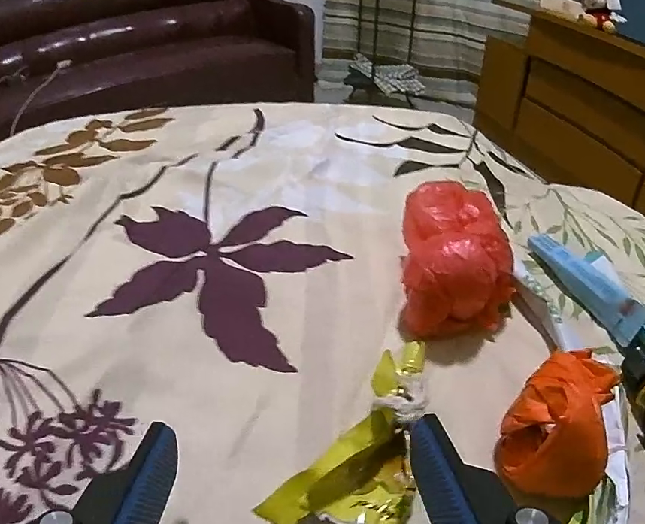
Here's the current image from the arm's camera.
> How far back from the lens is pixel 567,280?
around 22.7 centimetres
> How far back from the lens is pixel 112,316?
around 19.2 centimetres
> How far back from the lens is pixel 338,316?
around 20.2 centimetres
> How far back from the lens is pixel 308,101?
around 210.8 centimetres
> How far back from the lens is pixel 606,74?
around 127.8 centimetres
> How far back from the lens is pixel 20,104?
around 139.8 centimetres
